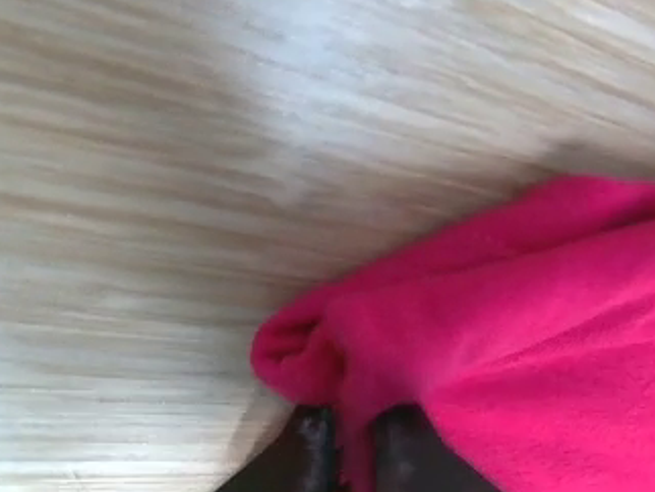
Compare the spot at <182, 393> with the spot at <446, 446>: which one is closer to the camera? spot at <446, 446>
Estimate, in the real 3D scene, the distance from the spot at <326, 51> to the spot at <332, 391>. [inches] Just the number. 2.2
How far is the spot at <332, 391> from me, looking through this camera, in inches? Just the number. 5.3
